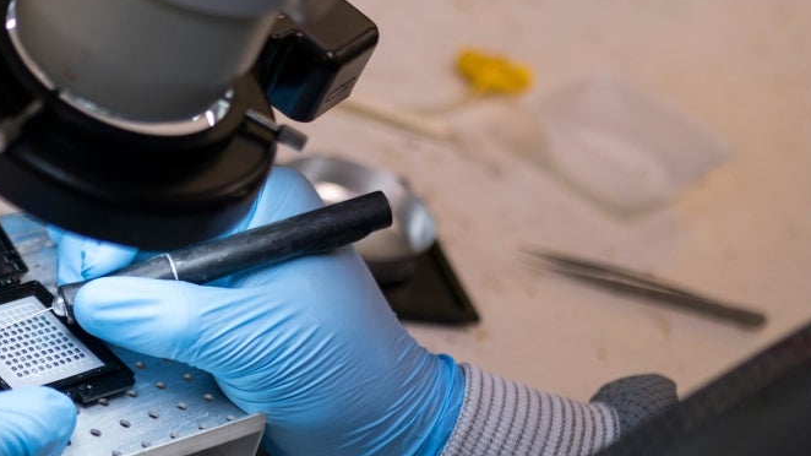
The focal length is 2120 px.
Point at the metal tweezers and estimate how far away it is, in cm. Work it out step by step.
Position in the image: (646, 287)
Edge pixels: (522, 249), (767, 323)
Size in the image = sqrt((767 - 522)**2 + (323 - 249)**2) = 256 px
True size ~ 9.8 cm
Distance from the camera = focal length * true size / size in the image = 2120 * 9.8 / 256 = 81.2 cm
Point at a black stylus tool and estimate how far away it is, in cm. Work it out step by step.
Position in the image: (256, 245)
Edge pixels: (54, 300), (388, 210)
Size in the image = sqrt((388 - 54)**2 + (300 - 210)**2) = 346 px
True size ~ 10.7 cm
Distance from the camera = focal length * true size / size in the image = 2120 * 10.7 / 346 = 65.6 cm
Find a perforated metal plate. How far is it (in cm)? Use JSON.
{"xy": [102, 427], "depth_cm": 61.2}
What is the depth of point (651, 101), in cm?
90.4
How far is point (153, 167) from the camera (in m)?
0.519
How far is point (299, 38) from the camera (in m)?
0.567
